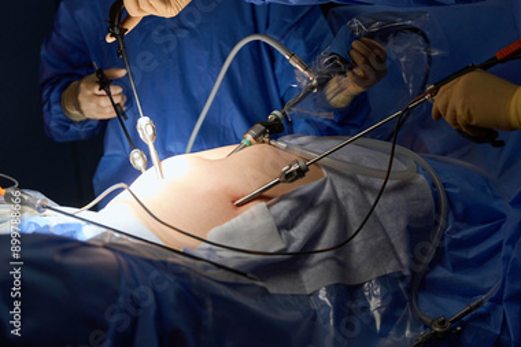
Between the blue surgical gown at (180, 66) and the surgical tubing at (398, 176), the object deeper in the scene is the blue surgical gown.
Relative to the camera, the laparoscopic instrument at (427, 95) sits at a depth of 1148 millimetres.
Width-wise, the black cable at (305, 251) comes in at 5 millimetres.
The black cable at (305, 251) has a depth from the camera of 1133 millimetres.
